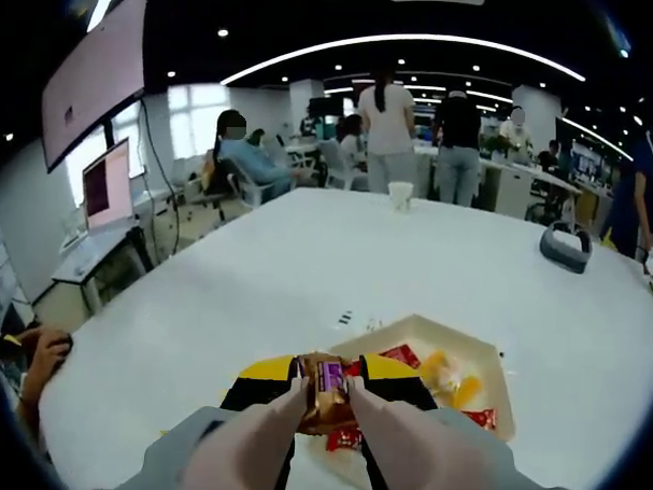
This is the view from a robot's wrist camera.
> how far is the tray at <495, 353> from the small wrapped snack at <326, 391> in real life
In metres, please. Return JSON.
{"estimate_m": 0.22}
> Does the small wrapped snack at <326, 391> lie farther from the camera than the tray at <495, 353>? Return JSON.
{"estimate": false}
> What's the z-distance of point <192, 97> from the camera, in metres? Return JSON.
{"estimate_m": 3.48}
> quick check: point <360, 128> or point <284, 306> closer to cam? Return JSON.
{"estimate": "point <284, 306>"}
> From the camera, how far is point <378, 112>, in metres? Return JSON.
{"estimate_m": 1.42}
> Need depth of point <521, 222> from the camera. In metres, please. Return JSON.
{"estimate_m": 0.55}
